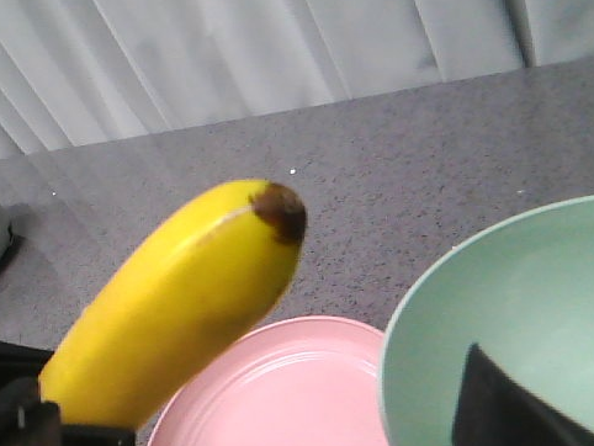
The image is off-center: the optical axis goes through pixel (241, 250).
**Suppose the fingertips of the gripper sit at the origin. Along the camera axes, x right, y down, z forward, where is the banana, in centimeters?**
(-1.0, -2.7, 3.1)

